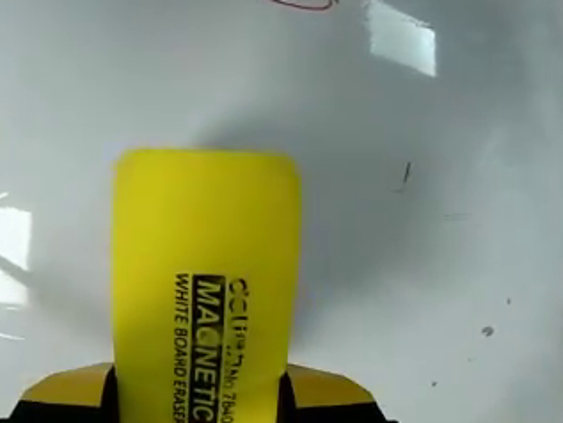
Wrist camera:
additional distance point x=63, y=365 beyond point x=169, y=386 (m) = 0.07
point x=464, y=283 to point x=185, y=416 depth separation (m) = 0.14
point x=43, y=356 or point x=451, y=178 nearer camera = point x=43, y=356
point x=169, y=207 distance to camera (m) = 0.08
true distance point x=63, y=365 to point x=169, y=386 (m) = 0.11
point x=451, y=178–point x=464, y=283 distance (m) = 0.07
